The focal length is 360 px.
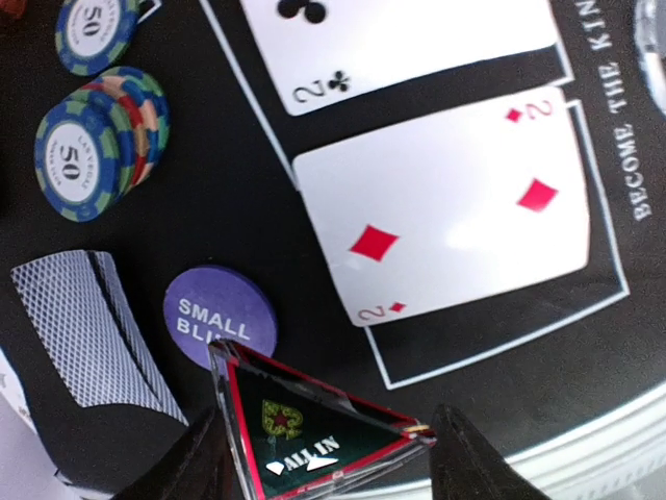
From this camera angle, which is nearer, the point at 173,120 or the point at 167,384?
the point at 173,120

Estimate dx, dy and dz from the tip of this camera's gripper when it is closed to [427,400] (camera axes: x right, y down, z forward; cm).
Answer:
(3.6, 0.6, 2.6)

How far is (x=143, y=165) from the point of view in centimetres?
9.7

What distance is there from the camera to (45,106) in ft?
0.33

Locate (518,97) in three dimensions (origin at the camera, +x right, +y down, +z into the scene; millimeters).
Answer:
(55, -43, 87)

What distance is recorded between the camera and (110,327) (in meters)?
0.12

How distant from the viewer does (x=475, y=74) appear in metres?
0.09

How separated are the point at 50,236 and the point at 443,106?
161 millimetres

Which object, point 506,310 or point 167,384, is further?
point 167,384

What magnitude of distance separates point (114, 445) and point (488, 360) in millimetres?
208

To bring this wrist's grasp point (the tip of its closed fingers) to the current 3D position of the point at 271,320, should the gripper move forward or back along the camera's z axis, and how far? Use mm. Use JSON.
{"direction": "forward", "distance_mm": 26}

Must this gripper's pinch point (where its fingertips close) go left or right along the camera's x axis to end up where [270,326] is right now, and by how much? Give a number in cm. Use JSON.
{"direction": "left", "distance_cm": 2.1}

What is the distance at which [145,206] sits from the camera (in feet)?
0.37

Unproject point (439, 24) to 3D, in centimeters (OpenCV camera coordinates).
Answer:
(3.0, -6.1, 8.1)

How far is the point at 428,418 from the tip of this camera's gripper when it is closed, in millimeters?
47

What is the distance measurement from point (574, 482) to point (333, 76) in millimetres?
271

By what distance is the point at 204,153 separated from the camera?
0.10 m

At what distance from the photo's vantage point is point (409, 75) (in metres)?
0.09

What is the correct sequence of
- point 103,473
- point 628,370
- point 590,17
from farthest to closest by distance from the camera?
point 103,473, point 628,370, point 590,17

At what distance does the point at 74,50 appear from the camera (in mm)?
92

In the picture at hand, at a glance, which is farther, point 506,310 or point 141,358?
point 141,358

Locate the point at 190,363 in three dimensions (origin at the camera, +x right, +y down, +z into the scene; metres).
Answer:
(-0.057, 0.048, 0.134)

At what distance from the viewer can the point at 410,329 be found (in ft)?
0.38

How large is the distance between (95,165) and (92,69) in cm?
3.9

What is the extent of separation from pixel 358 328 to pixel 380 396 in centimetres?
3.0

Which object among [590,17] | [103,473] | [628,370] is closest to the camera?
[590,17]

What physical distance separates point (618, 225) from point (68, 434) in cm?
31.9
